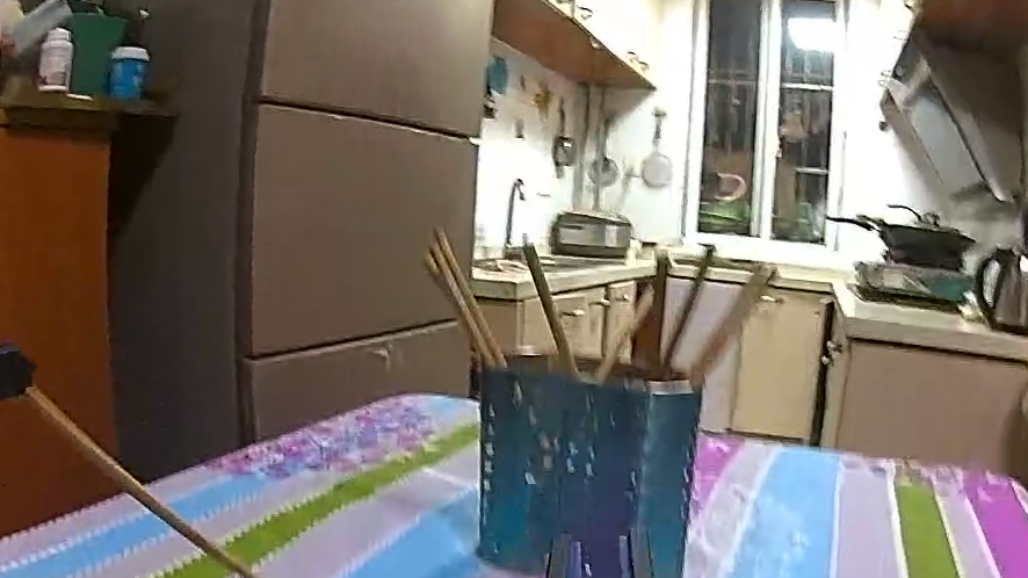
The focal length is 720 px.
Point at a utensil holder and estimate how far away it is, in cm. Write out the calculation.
Position in the image: (586, 462)
Opposite edges: (481, 463), (691, 485)
Apparent size = sqrt((691 - 481)**2 + (485 - 463)**2) = 211 px
Physical size ~ 13.8 cm
Distance from the camera = focal length * physical size / apparent size = 720 * 13.8 / 211 = 47.1 cm
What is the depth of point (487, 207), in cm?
265.5
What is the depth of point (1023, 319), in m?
1.494
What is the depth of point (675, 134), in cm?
342.6
